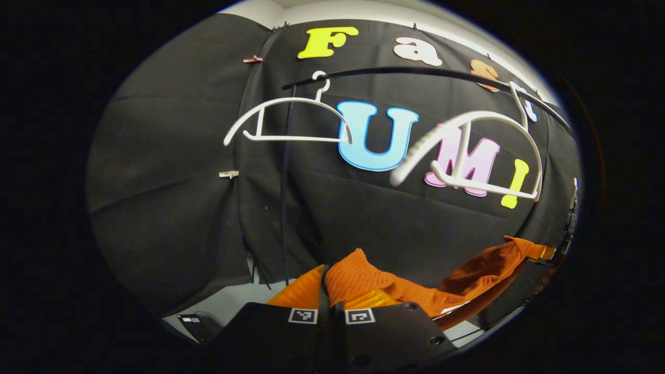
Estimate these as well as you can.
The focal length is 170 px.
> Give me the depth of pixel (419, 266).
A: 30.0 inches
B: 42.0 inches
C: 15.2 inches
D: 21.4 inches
A: 30.0 inches
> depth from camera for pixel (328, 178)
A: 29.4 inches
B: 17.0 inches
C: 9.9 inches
A: 29.4 inches
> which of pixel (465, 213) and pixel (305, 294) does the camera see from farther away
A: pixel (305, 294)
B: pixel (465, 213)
B: pixel (465, 213)
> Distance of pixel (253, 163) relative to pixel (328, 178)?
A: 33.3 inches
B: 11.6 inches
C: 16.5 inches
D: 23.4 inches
C: 16.5 inches
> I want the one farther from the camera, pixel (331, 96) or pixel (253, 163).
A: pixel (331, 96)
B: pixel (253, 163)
B: pixel (253, 163)
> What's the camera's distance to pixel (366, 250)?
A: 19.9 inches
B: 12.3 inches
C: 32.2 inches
C: 32.2 inches
